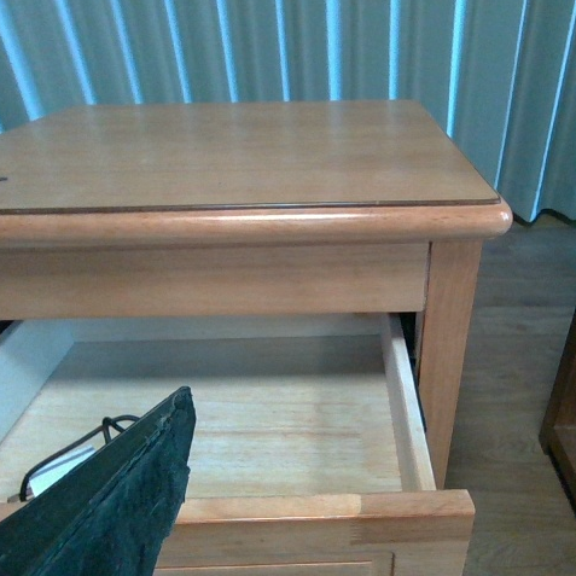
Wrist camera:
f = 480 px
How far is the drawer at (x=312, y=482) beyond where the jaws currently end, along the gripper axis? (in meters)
Roughly 0.172 meters
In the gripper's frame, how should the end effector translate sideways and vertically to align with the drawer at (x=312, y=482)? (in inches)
1.3 inches to the left / 9.6 inches down
